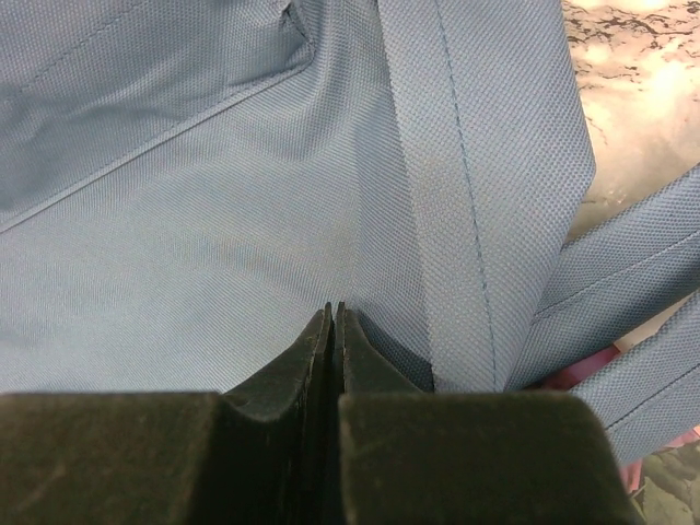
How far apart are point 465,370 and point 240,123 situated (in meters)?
0.133

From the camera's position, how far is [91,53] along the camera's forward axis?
0.167 metres

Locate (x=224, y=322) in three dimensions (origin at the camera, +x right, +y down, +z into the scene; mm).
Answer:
(-52, 23, 175)

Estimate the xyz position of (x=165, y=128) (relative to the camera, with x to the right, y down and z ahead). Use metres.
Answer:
(-0.082, -0.060, 0.187)

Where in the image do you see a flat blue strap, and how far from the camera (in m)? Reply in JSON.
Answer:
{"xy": [481, 164], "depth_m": 0.104}

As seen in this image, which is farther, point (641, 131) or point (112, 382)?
point (112, 382)

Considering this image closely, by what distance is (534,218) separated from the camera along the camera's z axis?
0.333 ft

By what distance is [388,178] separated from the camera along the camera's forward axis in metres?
0.143

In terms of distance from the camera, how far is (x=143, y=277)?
19.6cm

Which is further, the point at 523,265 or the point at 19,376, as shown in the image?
the point at 19,376

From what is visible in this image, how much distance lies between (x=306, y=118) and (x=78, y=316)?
0.492 ft

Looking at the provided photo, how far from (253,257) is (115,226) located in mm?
80

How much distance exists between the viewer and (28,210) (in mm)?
216

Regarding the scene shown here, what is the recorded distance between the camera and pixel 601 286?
12.6 cm

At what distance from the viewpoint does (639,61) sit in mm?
173

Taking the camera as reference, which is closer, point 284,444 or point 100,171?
point 284,444

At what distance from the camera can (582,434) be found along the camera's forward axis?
0.104 feet

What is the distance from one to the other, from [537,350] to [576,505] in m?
0.108
